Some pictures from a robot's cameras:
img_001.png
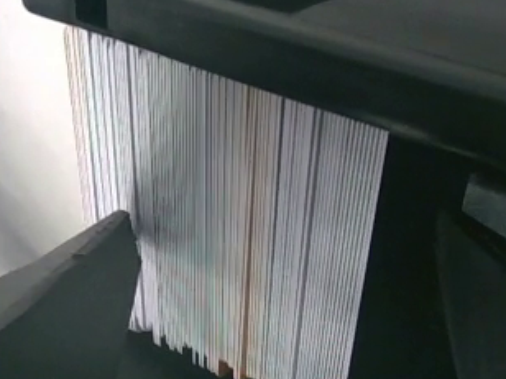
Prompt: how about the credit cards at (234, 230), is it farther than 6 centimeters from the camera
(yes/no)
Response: Yes

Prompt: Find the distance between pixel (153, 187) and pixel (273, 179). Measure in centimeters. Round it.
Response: 3 centimeters

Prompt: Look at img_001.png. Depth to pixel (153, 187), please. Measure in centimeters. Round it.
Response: 15 centimeters

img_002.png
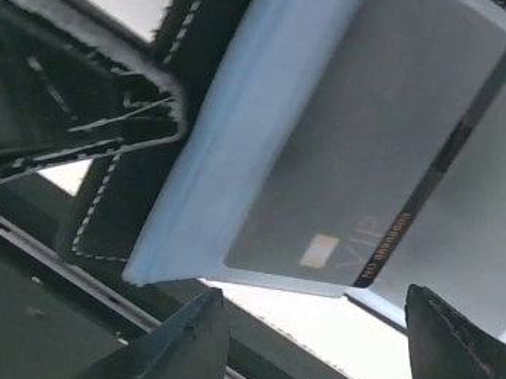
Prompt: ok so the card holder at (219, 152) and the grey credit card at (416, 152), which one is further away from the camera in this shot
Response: The grey credit card

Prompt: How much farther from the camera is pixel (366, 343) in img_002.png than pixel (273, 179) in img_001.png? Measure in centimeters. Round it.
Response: 8 centimeters

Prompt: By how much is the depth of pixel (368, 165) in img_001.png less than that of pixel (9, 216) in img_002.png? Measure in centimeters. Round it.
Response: 12 centimeters

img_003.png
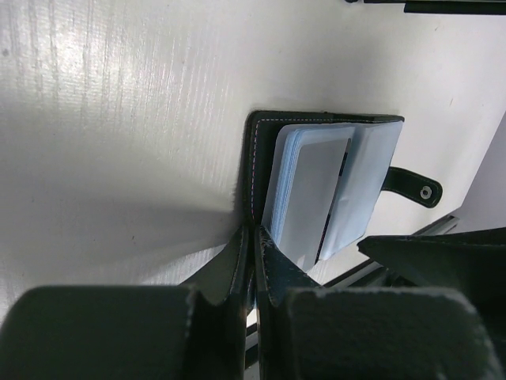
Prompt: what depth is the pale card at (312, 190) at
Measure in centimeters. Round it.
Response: 16 centimeters

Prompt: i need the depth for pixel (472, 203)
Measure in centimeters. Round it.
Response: 65 centimeters

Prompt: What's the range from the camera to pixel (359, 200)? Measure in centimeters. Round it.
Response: 21 centimeters

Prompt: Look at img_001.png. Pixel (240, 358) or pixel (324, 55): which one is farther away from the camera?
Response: Pixel (240, 358)

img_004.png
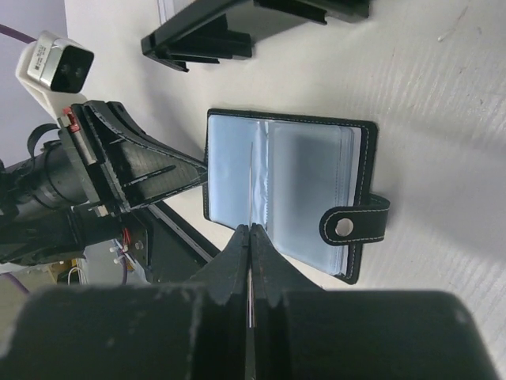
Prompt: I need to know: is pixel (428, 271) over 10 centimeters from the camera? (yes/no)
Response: Yes

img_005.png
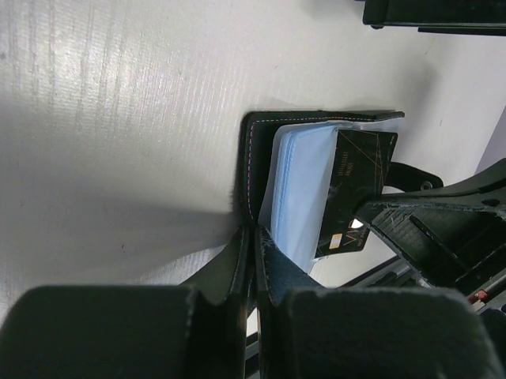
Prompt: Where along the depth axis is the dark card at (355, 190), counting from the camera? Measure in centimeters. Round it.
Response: 19 centimeters

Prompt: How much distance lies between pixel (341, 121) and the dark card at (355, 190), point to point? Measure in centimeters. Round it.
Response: 5 centimeters

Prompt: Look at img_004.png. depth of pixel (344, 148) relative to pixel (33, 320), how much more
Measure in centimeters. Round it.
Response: 15 centimeters

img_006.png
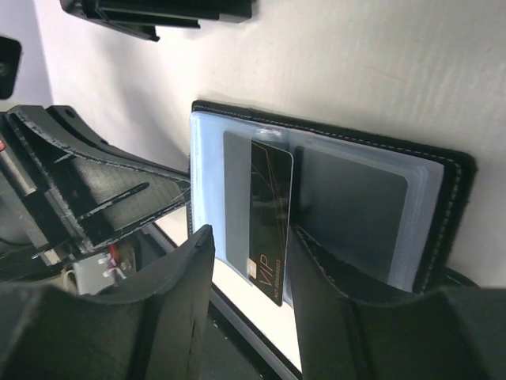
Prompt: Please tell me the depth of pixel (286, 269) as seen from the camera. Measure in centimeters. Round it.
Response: 16 centimeters

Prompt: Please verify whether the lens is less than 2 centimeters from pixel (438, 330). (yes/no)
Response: No

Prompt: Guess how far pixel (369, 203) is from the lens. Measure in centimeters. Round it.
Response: 12 centimeters

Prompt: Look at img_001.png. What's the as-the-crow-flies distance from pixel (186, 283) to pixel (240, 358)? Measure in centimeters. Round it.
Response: 2 centimeters

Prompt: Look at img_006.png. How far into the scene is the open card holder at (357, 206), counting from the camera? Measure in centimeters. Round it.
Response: 13 centimeters

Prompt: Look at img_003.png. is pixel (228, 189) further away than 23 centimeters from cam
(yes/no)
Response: No

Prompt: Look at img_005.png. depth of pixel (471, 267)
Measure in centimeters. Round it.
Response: 19 centimeters

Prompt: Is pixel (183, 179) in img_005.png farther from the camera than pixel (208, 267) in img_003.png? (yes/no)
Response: Yes

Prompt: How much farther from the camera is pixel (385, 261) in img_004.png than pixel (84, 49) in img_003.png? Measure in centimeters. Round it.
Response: 10 centimeters

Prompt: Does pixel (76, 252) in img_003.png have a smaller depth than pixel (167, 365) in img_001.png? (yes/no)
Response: Yes

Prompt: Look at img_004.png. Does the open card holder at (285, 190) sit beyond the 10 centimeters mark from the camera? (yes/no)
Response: Yes

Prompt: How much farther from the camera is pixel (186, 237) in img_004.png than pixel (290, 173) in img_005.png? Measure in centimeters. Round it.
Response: 23 centimeters

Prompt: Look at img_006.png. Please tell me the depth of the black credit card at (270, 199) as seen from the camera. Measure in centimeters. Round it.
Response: 16 centimeters

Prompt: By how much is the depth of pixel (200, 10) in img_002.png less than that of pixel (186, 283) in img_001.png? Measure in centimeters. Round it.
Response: 4 centimeters

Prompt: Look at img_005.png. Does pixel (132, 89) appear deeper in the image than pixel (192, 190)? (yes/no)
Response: No

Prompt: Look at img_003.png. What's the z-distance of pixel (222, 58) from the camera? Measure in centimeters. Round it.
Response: 10 centimeters

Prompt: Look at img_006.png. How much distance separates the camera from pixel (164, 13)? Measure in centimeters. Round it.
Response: 13 centimeters

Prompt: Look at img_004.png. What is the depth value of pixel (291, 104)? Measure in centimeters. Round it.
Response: 22 centimeters

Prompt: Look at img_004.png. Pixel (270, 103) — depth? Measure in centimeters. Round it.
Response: 23 centimeters

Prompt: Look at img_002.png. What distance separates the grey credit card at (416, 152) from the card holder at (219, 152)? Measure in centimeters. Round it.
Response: 6 centimeters

